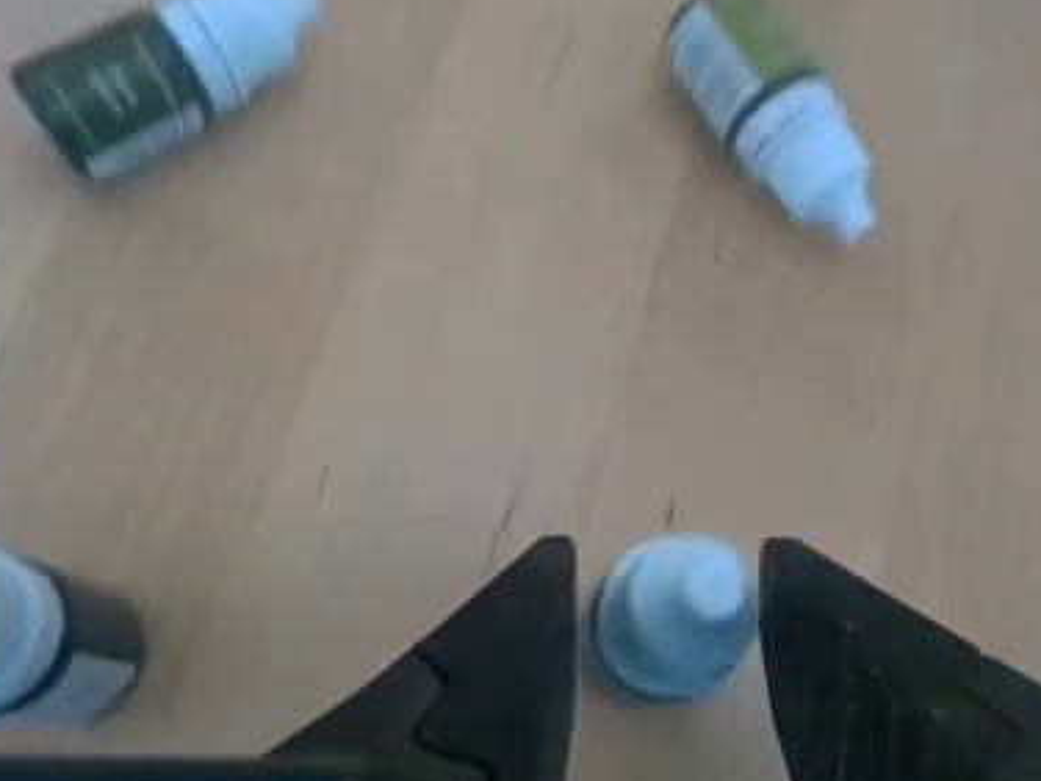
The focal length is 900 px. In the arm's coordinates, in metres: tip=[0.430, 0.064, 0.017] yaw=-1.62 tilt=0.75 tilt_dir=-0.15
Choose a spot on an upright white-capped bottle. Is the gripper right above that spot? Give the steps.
Upright white-capped bottle: pixel (671, 616)
Spot straight below the gripper: (660, 609)
Offset right in the picture: about 0.002 m
Offset up in the picture: about -0.001 m
Picture right, in the arm's axes = (cos(yaw), sin(yaw)) = (cos(-1.62), sin(-1.62)) = (-0.049, -0.999)
Picture up, in the arm's axes = (-sin(yaw), cos(yaw)) = (0.999, -0.049)
Move = offset right * picture right + offset up * picture up = 0.002 * (-0.049, -0.999) + (-0.001) * (0.999, -0.049) = (-0.001, -0.002) m
Target = tip + move = (0.430, 0.064) + (-0.001, -0.002) = (0.429, 0.062) m
Length of the move = sqrt((-0.001)^2 + (-0.002)^2) = 0.002 m
Lined up (within 0.02 m)? 0.002 < 0.02, so yes
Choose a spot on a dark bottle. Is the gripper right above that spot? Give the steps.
Dark bottle: pixel (150, 73)
Spot straight below the gripper: (660, 609)
Offset right in the picture: about -0.075 m
Offset up in the picture: about 0.080 m
Picture right, in the arm's axes = (cos(yaw), sin(yaw)) = (cos(-1.62), sin(-1.62)) = (-0.049, -0.999)
Picture up, in the arm's axes = (-sin(yaw), cos(yaw)) = (0.999, -0.049)
Move = offset right * picture right + offset up * picture up = -0.075 * (-0.049, -0.999) + 0.080 * (0.999, -0.049) = (0.084, 0.071) m
Target = tip + move = (0.430, 0.064) + (0.084, 0.071) = (0.514, 0.135) m
Length of the move = sqrt(0.084^2 + 0.071^2) = 0.110 m
Lined up (within 0.02 m)? 0.110 >= 0.02, so no
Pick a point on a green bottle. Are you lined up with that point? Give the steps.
Green bottle: pixel (771, 101)
Spot straight below the gripper: (660, 609)
Offset right in the picture: about 0.021 m
Offset up in the picture: about 0.082 m
Picture right, in the arm's axes = (cos(yaw), sin(yaw)) = (cos(-1.62), sin(-1.62)) = (-0.049, -0.999)
Picture up, in the arm's axes = (-sin(yaw), cos(yaw)) = (0.999, -0.049)
Move = offset right * picture right + offset up * picture up = 0.021 * (-0.049, -0.999) + 0.082 * (0.999, -0.049) = (0.081, -0.025) m
Target = tip + move = (0.430, 0.064) + (0.081, -0.025) = (0.511, 0.039) m
Length of the move = sqrt(0.081^2 + (-0.025)^2) = 0.085 m
Lined up (within 0.02 m)? 0.085 >= 0.02, so no
